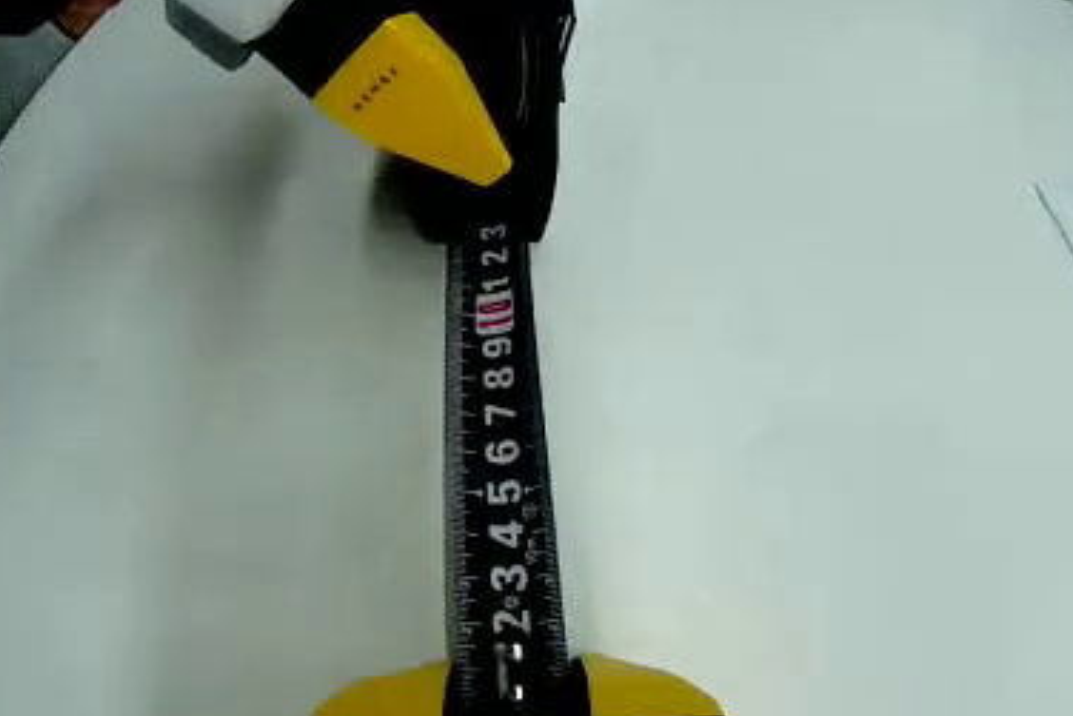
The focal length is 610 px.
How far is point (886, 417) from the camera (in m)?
0.156
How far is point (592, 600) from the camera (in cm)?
13.5
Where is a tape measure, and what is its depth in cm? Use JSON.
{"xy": [506, 628], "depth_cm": 11.3}
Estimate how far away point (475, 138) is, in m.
0.132
